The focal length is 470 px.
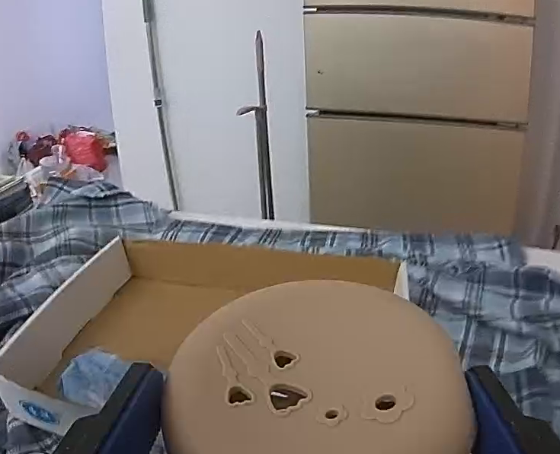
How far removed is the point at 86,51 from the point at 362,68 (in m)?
2.91

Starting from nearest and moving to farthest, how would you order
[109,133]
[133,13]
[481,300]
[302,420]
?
[302,420], [481,300], [133,13], [109,133]

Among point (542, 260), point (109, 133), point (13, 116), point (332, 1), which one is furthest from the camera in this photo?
point (109, 133)

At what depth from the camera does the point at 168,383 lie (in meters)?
0.11

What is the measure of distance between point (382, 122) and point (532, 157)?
77.9cm

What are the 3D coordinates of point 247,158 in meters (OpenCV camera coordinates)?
(-0.124, -0.258, 1.754)

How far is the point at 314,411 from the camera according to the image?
0.10 m

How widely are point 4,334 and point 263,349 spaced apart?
0.981ft

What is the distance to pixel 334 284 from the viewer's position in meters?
0.13

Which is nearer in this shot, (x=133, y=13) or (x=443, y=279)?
(x=443, y=279)

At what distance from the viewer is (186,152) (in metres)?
1.82

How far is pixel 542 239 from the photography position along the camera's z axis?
151.1 centimetres

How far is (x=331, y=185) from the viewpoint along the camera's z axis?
115.7 cm

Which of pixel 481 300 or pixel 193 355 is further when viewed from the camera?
pixel 481 300

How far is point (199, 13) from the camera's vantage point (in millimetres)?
1555

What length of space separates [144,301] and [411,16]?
2.824 ft

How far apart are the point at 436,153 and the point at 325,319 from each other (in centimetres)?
100.2

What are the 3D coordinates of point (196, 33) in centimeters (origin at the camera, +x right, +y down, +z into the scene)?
(-30.8, -70.9, 159.2)

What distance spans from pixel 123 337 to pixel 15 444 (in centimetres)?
12.2

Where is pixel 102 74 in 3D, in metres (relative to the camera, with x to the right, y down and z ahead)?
(-1.405, -1.210, 3.374)

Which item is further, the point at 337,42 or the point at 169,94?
the point at 169,94

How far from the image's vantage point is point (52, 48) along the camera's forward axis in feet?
9.47

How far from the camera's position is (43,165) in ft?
8.38
